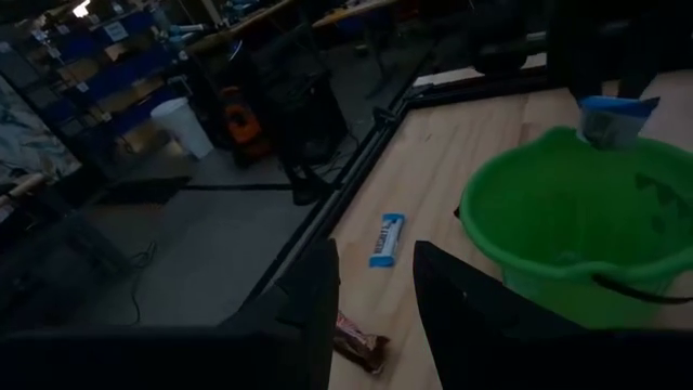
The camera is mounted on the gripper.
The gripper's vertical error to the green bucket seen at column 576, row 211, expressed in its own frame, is 7.0 centimeters down.
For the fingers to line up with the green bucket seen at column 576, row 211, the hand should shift 20.6 centimeters right.
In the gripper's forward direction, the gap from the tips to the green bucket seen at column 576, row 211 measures 21.2 centimeters.
